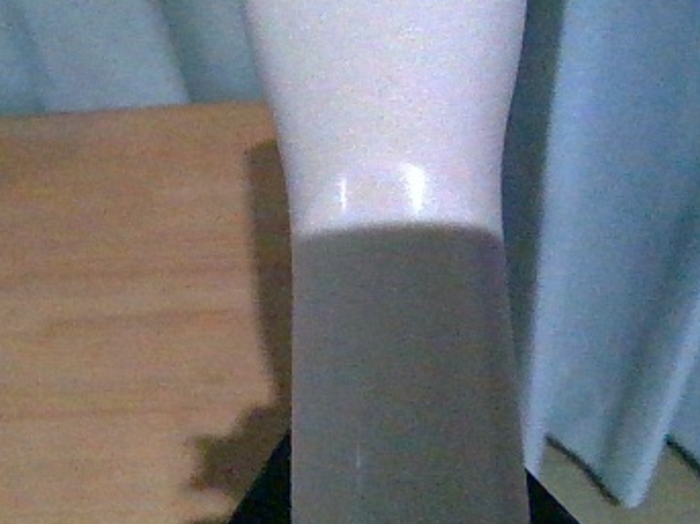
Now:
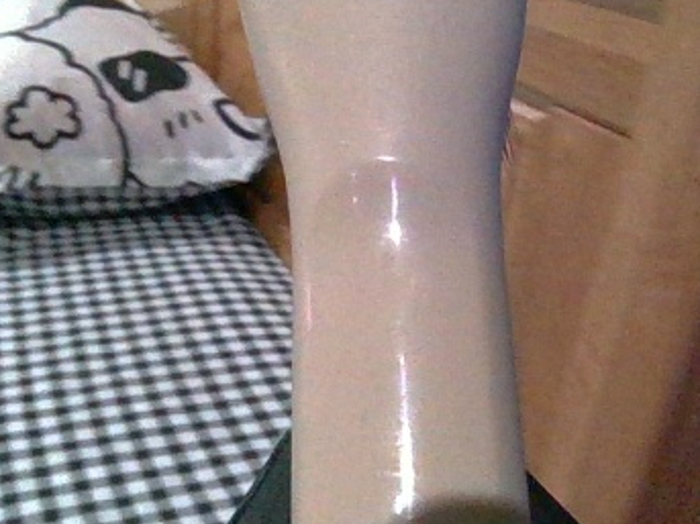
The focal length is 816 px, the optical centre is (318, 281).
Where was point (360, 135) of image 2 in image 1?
moved
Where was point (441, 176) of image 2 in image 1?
moved
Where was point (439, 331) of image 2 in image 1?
moved
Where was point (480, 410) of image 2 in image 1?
moved
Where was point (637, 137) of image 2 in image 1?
out of view
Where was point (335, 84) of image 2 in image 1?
moved
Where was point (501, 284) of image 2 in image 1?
moved
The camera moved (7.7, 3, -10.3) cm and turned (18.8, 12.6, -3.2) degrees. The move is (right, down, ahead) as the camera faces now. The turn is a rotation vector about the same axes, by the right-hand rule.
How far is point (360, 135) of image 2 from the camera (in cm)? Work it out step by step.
Same point in image 1: it moved, so can't triangulate
Depth by eye ≈ 8.9 cm
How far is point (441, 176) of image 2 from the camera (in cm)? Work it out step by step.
Same point in image 1: it moved, so can't triangulate
Depth by eye ≈ 8.6 cm
